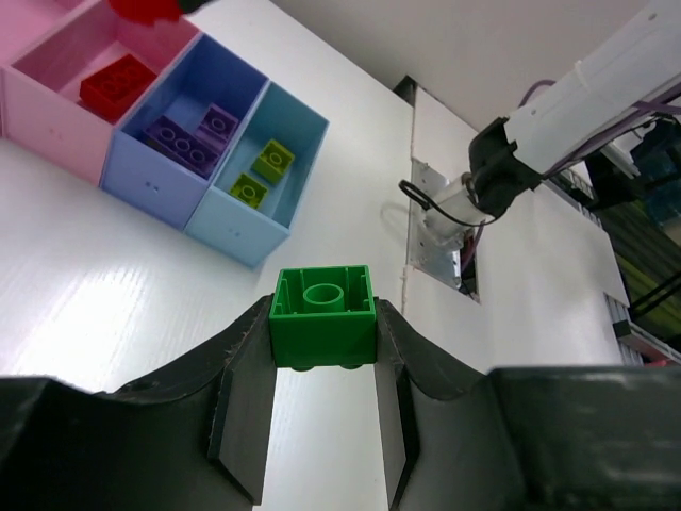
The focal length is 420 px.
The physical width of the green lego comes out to 31 millimetres.
